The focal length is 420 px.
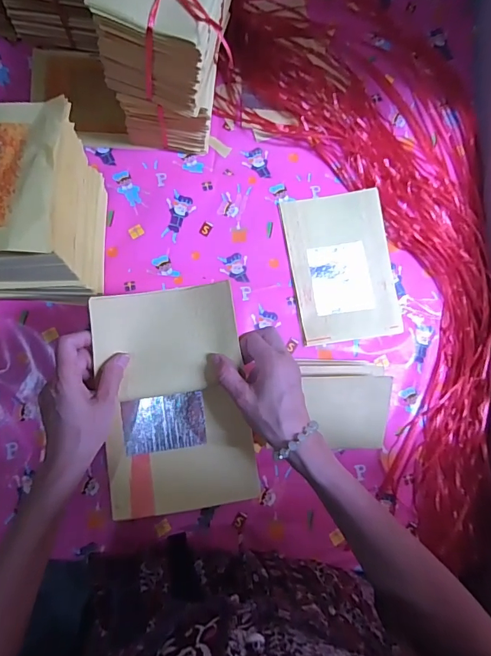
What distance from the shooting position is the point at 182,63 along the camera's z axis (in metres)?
0.432

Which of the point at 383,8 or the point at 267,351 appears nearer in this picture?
the point at 267,351

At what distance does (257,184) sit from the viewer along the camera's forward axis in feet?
2.168

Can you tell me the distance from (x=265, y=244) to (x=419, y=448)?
380 mm

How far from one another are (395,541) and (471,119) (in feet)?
2.160

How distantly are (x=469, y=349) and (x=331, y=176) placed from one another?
0.341 metres

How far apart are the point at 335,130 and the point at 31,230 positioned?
510 mm

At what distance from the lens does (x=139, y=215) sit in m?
0.627

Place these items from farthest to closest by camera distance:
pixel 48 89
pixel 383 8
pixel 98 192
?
pixel 383 8 > pixel 48 89 > pixel 98 192

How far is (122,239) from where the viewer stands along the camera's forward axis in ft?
2.042

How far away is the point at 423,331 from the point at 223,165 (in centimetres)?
41.1

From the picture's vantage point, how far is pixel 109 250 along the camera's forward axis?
622 mm

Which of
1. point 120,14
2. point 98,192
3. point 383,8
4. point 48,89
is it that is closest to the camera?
point 120,14

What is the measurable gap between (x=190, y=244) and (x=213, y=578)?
43.2 cm

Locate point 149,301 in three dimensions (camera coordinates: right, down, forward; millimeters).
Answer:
(-106, -30, 451)

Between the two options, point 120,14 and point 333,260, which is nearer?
point 120,14

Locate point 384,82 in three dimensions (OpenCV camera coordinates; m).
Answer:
(0.234, -0.415, 0.690)

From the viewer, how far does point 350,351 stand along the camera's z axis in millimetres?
660

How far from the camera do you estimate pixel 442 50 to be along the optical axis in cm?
71.6

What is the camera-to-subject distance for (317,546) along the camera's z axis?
610mm

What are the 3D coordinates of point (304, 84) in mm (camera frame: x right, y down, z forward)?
(97, -400, 662)

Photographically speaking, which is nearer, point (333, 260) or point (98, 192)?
point (98, 192)

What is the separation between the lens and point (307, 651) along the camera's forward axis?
31.5cm
